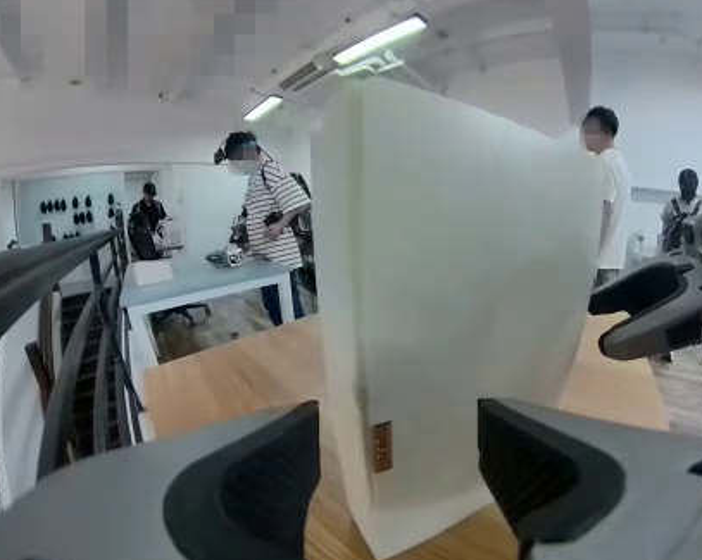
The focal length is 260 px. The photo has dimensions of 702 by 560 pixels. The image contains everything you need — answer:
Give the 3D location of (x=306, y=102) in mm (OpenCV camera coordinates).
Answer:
(-980, -3453, 4535)

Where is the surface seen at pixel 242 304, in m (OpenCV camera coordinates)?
(-1.307, 0.288, 3.076)

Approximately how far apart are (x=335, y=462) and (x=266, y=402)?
6.40 inches

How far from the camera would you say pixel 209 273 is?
133.7 cm

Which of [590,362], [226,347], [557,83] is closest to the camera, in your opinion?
[590,362]

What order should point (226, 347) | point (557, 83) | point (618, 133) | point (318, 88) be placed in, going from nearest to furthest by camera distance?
point (226, 347)
point (618, 133)
point (557, 83)
point (318, 88)

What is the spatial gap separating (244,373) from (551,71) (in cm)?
415.5

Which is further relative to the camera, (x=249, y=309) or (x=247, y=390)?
(x=249, y=309)

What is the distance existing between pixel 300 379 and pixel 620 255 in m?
1.892

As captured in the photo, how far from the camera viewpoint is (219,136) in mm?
4887

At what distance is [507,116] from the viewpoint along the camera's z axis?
104.10 inches

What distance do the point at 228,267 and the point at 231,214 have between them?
15.367ft

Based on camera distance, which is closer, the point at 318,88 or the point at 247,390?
the point at 247,390

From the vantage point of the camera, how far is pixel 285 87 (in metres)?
3.103

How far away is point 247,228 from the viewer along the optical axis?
1593 mm

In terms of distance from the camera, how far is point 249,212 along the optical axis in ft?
5.172

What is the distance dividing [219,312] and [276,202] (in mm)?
1862

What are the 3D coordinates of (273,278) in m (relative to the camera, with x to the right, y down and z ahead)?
(-0.397, -0.008, 1.328)

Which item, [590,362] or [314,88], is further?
[314,88]

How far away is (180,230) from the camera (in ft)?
16.752

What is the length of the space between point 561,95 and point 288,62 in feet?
12.872

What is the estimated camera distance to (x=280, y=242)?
62.49 inches

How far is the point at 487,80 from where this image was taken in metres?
2.686
